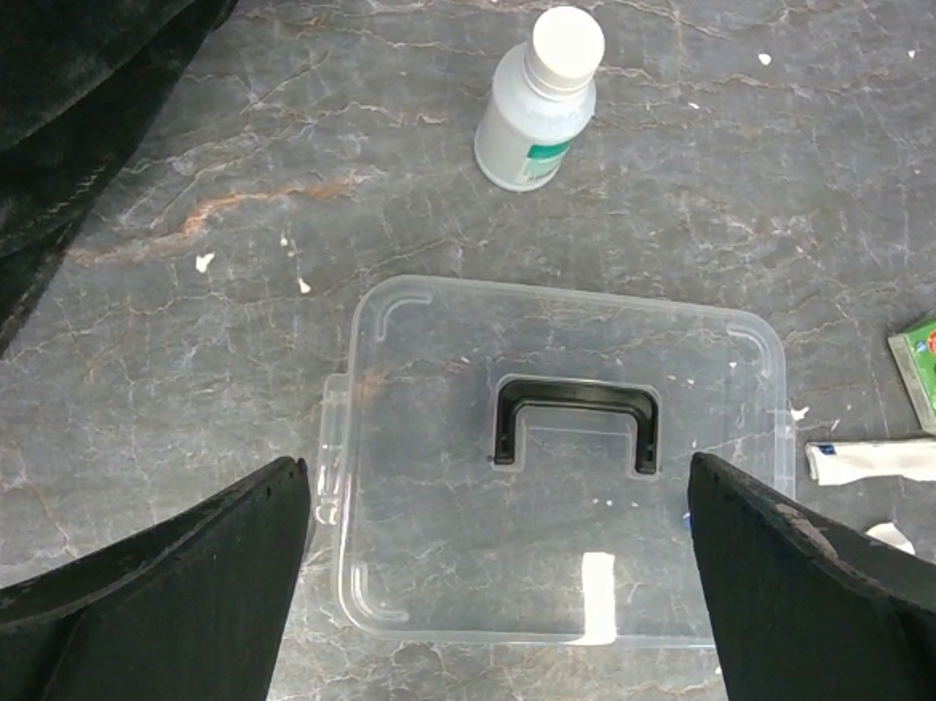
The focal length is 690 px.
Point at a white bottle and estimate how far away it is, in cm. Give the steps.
Pixel: (542, 99)
Endpoints: (493, 83), (591, 114)
Span in pixels = √((591 - 493)² + (114 - 83)²) = 103 px
Physical span ≈ 4.4 cm
Depth = focal length × physical span / span in pixels = 690 × 4.4 / 103 = 29.5 cm
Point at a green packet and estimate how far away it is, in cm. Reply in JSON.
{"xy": [933, 358], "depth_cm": 37.0}
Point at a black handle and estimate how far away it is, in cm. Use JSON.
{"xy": [529, 392], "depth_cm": 32.3}
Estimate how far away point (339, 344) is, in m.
0.33
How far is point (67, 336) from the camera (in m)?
0.31
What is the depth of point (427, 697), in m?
0.33
